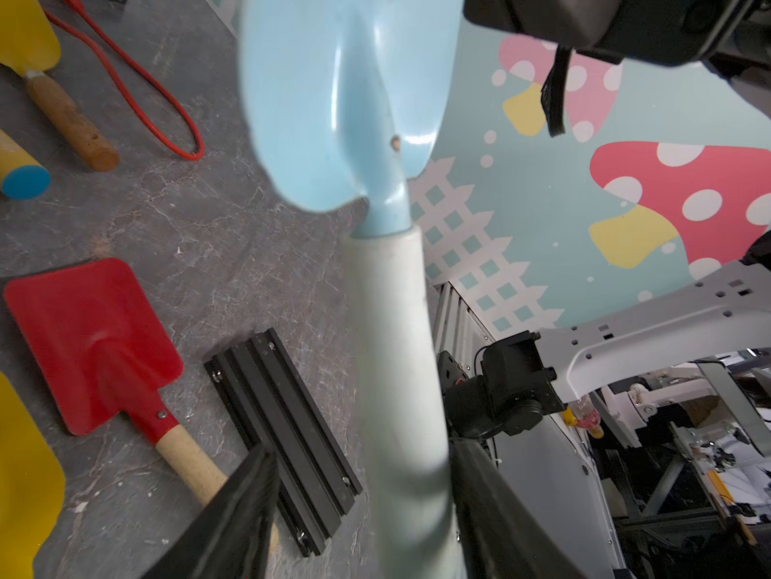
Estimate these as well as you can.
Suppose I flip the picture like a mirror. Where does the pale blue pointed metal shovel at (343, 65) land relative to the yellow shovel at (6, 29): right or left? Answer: left
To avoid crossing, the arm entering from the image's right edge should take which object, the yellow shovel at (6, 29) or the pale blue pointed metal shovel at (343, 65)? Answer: the pale blue pointed metal shovel
